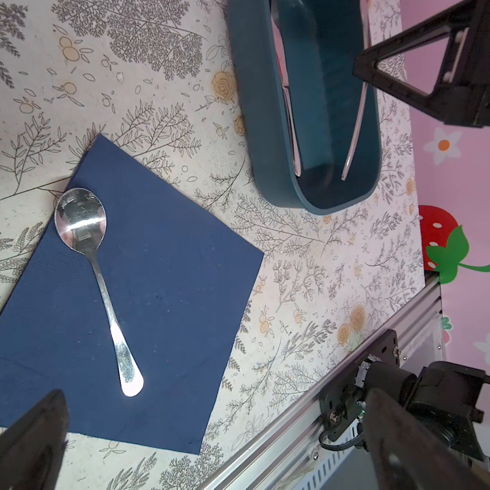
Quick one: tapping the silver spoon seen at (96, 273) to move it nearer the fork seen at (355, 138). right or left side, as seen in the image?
left
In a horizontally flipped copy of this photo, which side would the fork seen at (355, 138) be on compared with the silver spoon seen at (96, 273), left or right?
left
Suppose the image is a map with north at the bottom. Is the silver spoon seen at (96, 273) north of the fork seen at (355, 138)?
yes
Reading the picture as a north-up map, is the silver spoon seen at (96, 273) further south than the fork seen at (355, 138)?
yes
